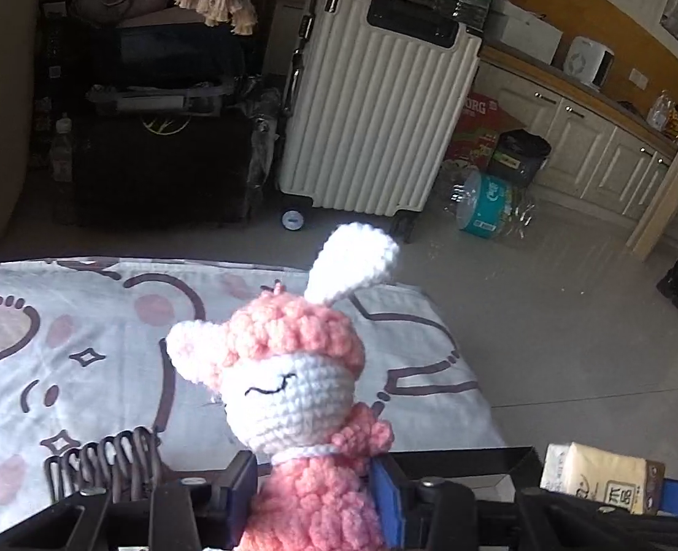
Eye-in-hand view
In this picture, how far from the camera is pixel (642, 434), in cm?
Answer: It's 78.8 centimetres away.
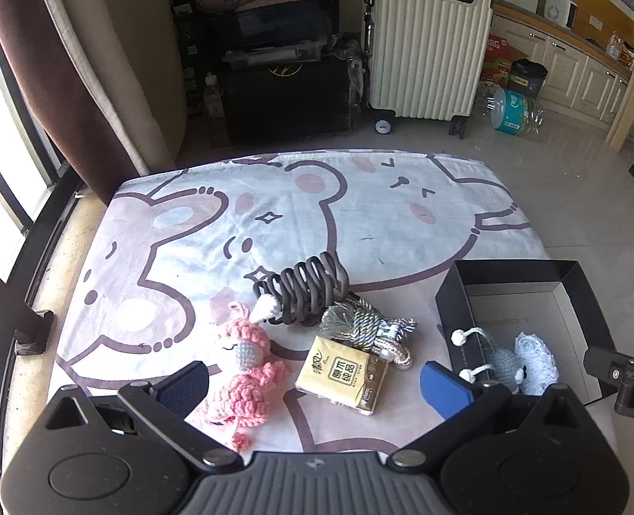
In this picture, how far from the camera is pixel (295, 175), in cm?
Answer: It's 49.9 centimetres away.
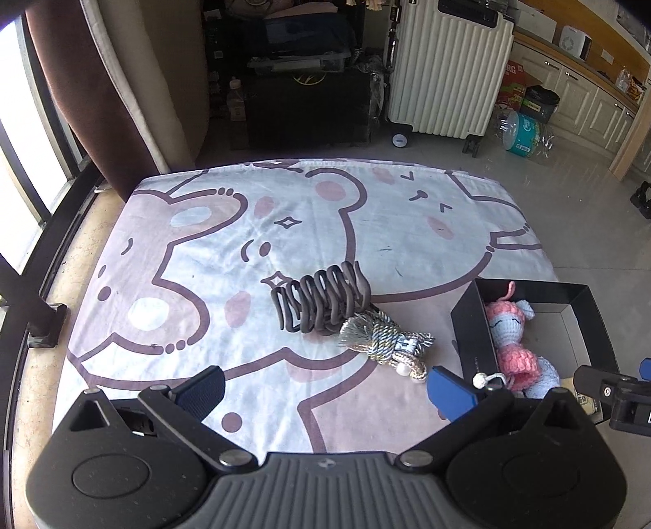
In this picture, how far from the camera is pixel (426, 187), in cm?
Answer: It's 48.8 centimetres away.
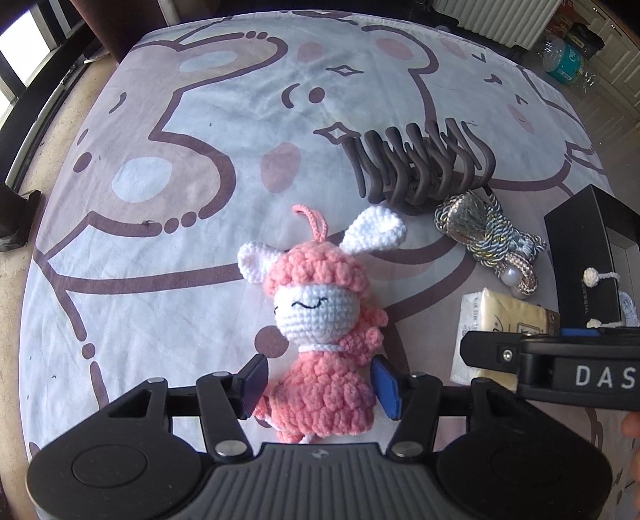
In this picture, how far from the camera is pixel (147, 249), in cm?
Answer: It's 18.8 centimetres away.
